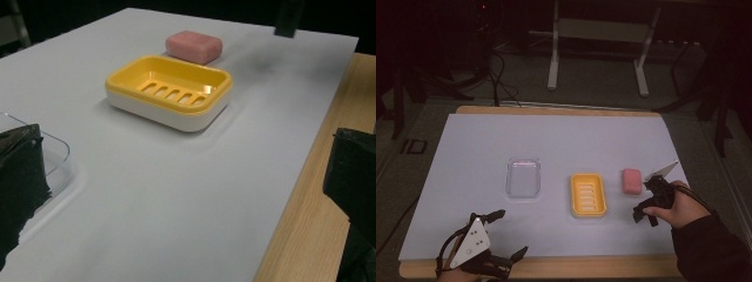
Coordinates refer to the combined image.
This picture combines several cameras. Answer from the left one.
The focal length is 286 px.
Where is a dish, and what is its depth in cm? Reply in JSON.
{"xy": [168, 90], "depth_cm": 35.3}
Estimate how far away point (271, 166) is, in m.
0.255
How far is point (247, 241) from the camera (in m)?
0.198
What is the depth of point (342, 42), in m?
0.466
